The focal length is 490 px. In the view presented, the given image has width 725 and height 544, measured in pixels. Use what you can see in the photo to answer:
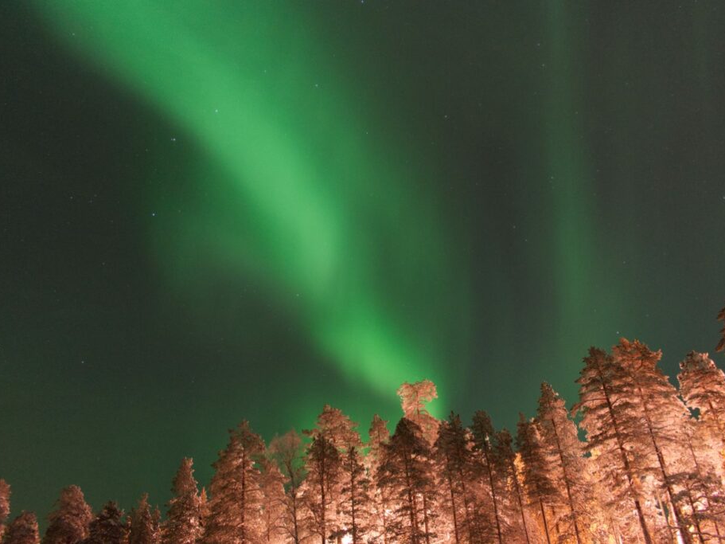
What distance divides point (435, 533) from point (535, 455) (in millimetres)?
10254

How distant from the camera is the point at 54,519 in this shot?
54.2 m

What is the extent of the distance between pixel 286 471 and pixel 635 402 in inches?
1102

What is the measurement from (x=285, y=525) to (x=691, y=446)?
33.8m

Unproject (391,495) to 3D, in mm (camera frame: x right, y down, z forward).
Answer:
(2290, 17745, 38445)

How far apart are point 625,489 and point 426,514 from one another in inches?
558

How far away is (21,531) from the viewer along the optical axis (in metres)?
57.7

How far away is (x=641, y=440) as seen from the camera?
98.9 feet

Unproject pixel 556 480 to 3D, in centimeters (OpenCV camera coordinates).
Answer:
(1562, 1678, 3865)

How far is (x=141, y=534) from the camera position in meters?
52.5

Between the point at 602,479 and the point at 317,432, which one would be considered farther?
the point at 317,432

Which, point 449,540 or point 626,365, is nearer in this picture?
point 626,365

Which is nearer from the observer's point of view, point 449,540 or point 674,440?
point 674,440

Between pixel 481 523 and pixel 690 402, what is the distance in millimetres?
19031

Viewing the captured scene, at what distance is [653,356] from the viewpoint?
3397 centimetres

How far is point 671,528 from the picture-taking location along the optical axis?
28690 millimetres

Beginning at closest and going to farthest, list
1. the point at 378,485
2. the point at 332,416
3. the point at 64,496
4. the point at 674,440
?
the point at 674,440 < the point at 378,485 < the point at 332,416 < the point at 64,496

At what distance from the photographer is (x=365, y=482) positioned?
3868 centimetres

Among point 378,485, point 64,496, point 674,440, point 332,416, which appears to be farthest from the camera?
point 64,496

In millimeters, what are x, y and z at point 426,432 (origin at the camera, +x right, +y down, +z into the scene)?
(6808, 17071, 51590)

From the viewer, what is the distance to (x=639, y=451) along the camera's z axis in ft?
100

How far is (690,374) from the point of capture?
38.3 meters

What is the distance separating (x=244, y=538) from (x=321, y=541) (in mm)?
8490
